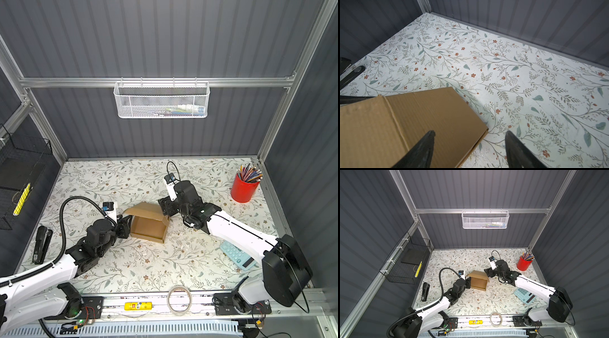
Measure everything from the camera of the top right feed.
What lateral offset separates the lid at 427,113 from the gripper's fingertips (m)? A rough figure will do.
0.08 m left, more or less.
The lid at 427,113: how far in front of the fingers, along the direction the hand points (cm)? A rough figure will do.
Close to 7 cm.
